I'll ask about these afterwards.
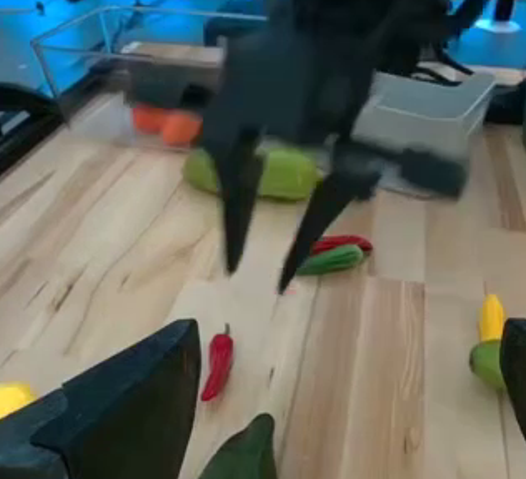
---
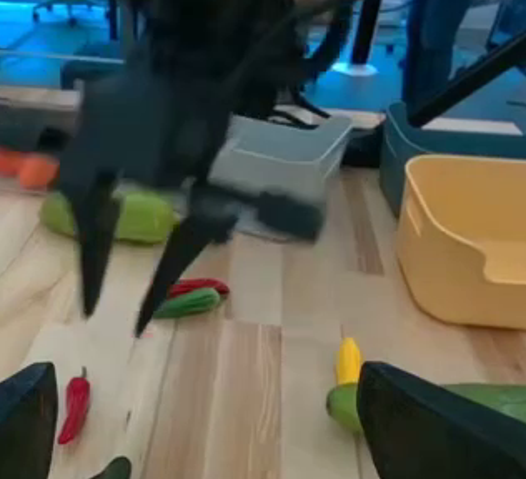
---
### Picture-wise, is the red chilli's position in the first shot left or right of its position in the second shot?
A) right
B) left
A

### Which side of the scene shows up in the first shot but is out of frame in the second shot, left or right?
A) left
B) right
A

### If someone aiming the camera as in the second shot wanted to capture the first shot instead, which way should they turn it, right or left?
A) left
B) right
A

